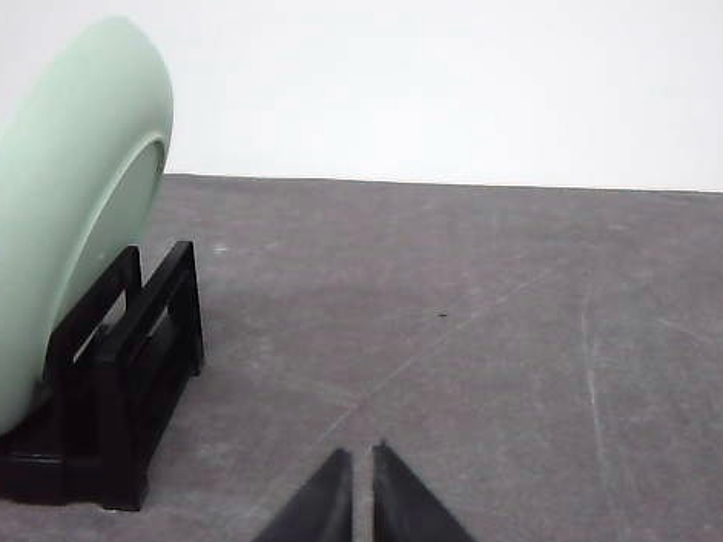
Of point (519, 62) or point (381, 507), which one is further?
point (519, 62)

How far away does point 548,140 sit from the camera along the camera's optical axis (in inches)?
27.71

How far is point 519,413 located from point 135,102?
0.794 feet

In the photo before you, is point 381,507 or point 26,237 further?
point 26,237

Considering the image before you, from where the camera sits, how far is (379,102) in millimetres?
695

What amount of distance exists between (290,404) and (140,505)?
97mm

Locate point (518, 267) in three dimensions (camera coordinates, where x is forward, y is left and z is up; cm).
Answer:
(54.0, -12.2, 0.2)

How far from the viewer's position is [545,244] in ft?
1.92

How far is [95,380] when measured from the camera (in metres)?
0.27

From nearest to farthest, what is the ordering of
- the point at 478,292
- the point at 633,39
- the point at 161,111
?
the point at 161,111
the point at 478,292
the point at 633,39

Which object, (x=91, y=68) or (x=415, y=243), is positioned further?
(x=415, y=243)

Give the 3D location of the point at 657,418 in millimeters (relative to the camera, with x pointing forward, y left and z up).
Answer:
(368, -158, -79)

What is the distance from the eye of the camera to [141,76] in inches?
10.80

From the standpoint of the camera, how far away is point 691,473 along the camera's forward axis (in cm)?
32.8

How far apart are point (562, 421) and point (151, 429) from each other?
0.21 meters

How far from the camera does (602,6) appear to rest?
2.138 feet

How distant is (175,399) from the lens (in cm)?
36.5

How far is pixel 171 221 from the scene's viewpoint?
60.6cm

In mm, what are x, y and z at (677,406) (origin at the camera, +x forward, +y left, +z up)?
(379, -173, -74)

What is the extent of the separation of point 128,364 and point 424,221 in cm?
38.6

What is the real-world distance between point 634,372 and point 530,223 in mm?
244

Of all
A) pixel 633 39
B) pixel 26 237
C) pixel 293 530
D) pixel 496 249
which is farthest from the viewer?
pixel 633 39

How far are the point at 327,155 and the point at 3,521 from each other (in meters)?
0.50
